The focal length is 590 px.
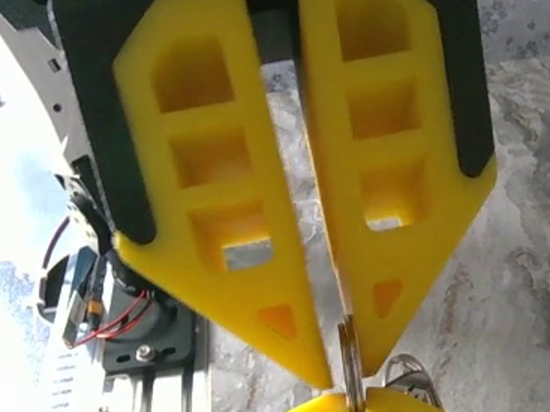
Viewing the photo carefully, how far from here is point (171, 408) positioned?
444 millimetres

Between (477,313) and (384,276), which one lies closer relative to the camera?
(384,276)

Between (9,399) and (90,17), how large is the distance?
45.9 cm

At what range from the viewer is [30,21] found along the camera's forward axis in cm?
11.8

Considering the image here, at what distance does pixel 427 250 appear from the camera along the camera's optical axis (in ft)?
0.29

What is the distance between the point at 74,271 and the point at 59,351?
0.275 ft

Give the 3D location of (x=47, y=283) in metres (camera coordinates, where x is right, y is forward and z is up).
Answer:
(-0.199, 0.546, -0.069)

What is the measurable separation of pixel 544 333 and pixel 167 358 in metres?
0.29

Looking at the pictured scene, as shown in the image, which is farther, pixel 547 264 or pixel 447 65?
pixel 547 264

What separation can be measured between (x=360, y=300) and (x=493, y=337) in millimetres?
394

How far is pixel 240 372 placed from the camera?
0.45m

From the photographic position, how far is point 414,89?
0.283 ft

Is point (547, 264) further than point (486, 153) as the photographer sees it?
Yes

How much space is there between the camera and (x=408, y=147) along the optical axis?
0.09 metres

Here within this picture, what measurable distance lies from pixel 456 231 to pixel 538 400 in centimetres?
37.4

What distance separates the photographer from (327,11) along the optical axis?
8.5 centimetres

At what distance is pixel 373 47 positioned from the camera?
93 mm

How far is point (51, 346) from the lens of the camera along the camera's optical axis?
1.642ft

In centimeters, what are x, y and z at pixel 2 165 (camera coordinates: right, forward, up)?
(-29.5, 68.1, 4.4)

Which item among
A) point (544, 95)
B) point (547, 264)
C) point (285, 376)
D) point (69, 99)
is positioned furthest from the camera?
point (544, 95)

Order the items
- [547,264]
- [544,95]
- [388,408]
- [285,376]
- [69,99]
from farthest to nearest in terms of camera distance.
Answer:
1. [544,95]
2. [547,264]
3. [285,376]
4. [69,99]
5. [388,408]

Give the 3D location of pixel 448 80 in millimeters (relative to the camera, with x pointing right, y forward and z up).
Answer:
(26, 85, 19)

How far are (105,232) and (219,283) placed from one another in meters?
0.37
